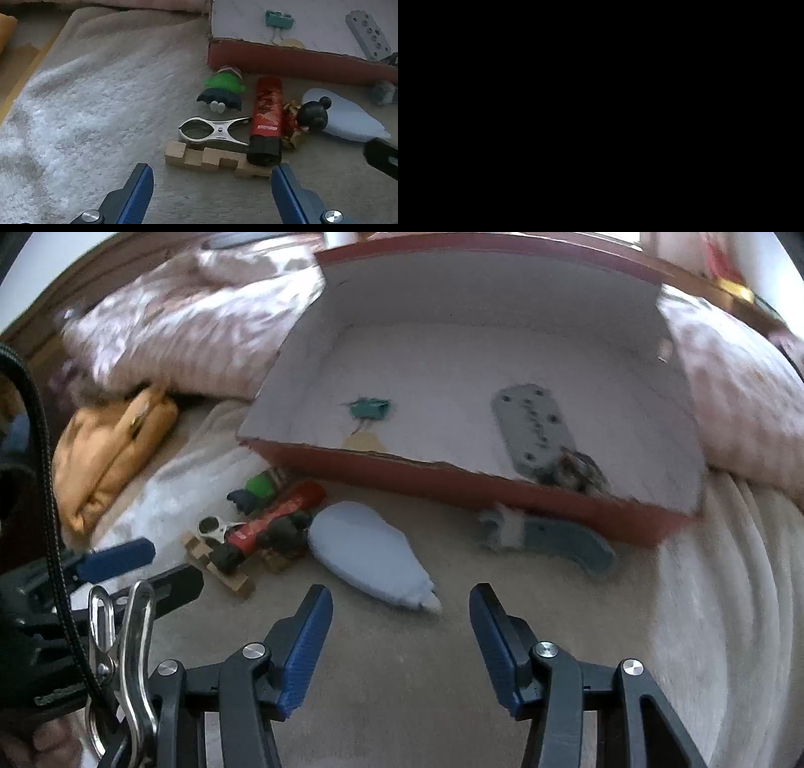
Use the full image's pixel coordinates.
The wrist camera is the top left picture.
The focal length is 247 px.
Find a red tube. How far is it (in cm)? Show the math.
Position in the image: (266, 122)
Edge pixels: (251, 119), (281, 124)
Size in the image = √((281 − 251)² + (124 − 119)²) = 30 px
Actual size ≈ 2.0 cm
Depth = focal length × actual size / size in the image = 247 × 2.0 / 30 = 16.5 cm
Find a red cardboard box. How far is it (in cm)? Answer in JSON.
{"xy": [306, 65], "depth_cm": 18.4}
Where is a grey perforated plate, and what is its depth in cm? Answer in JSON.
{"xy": [368, 34], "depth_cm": 22.7}
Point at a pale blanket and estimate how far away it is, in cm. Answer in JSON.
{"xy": [109, 91], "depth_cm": 18.4}
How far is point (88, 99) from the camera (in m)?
0.177
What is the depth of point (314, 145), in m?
0.165
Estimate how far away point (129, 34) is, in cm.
23.2
